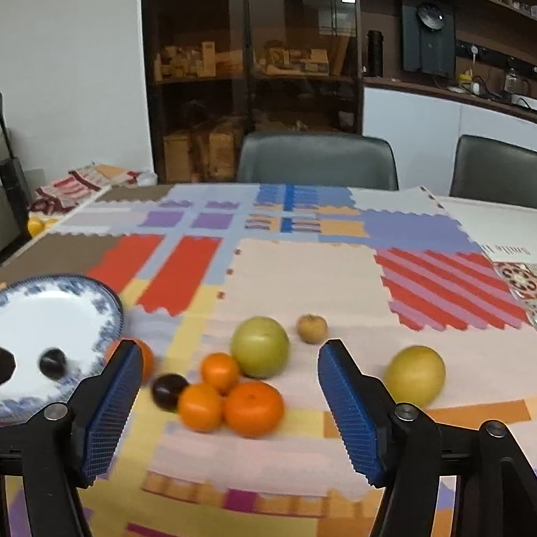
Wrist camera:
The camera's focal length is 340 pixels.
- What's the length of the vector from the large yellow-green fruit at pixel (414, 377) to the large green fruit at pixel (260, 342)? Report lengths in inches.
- 4.7 inches
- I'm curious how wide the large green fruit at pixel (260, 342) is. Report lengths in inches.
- 1.7 inches
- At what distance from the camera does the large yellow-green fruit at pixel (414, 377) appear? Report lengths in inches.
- 7.9 inches
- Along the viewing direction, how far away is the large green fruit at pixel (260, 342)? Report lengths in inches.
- 9.7 inches
